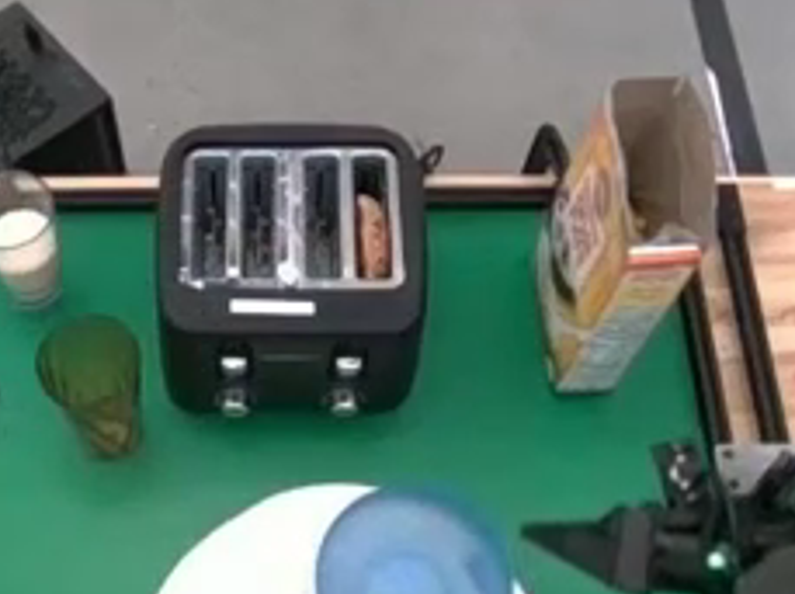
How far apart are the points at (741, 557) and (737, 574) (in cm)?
1.2
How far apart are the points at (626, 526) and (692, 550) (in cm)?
7.8
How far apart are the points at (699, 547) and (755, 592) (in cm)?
8.4
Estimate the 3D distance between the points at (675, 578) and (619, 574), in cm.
7.7
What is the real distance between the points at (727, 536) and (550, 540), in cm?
12.2
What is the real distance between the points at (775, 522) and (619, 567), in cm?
27.9
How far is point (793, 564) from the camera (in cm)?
68.0
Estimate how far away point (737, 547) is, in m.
0.762
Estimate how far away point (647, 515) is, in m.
0.726
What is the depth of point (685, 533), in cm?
77.8
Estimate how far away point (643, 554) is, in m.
0.721
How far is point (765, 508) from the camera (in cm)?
92.4
